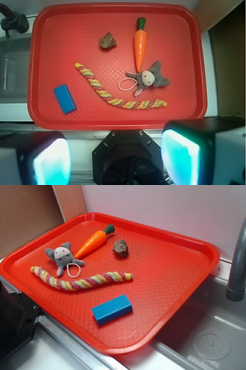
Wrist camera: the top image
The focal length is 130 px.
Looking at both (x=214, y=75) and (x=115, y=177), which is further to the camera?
(x=214, y=75)

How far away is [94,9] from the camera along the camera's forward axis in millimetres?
303

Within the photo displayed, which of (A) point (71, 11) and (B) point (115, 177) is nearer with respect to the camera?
(B) point (115, 177)

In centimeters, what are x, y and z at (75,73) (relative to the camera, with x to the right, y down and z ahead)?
(-9.6, -5.0, 29.5)

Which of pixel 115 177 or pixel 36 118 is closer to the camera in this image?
pixel 115 177

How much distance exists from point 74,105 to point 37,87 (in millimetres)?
101

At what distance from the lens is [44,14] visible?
0.983 feet

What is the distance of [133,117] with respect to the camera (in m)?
0.289

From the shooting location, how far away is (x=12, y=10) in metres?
0.289

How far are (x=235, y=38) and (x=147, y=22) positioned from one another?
20.1 centimetres

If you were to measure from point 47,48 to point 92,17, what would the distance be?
0.135 meters

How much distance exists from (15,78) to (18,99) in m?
0.053

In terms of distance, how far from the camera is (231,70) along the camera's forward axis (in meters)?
0.263

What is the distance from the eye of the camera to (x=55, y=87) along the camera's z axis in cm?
29.2

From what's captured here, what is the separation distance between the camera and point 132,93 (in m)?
0.293

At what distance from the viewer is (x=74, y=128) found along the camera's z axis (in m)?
0.277

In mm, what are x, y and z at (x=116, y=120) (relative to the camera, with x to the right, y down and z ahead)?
(0, 59, 288)

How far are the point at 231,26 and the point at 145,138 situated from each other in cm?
31.3

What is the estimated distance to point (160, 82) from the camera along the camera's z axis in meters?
0.269

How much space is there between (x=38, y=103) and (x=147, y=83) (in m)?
0.252

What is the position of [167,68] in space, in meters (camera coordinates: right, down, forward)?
(0.122, -0.063, 0.302)
